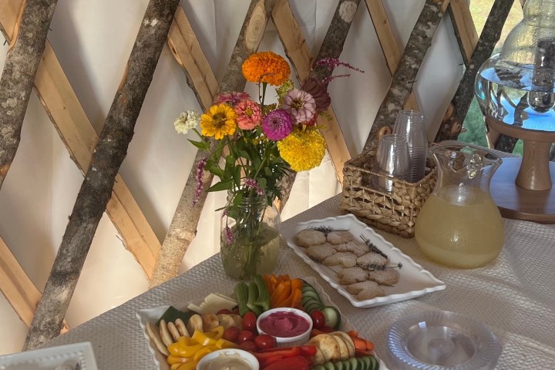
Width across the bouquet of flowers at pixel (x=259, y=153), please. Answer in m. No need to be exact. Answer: Probably around 0.3m.
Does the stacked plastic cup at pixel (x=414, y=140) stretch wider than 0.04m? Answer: Yes.
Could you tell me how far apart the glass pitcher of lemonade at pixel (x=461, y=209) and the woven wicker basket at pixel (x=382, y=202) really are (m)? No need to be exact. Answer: Straight line: 0.2m.
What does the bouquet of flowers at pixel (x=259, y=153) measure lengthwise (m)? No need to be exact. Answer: I'd guess 0.4m.
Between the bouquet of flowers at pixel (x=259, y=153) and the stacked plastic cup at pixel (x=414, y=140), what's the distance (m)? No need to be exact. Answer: Best guess: 0.4m.
